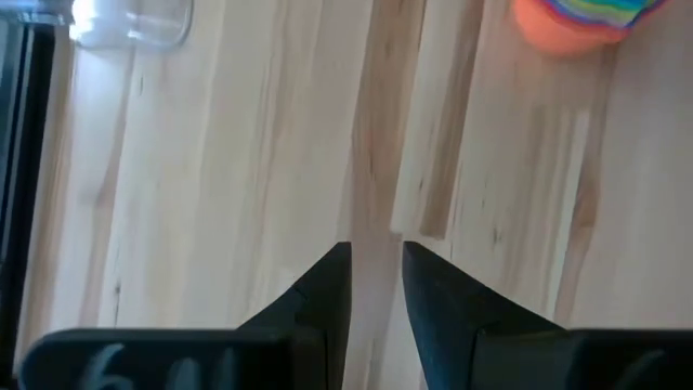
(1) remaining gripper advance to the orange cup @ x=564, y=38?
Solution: That'd be 154 mm.
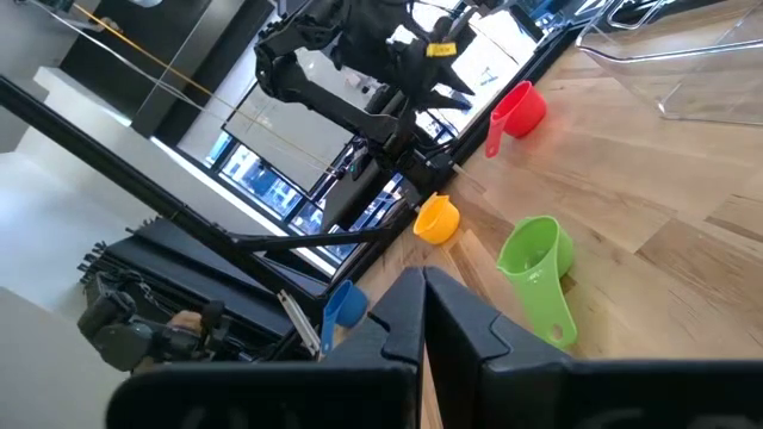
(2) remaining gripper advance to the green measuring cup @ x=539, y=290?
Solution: That'd be 175 mm.
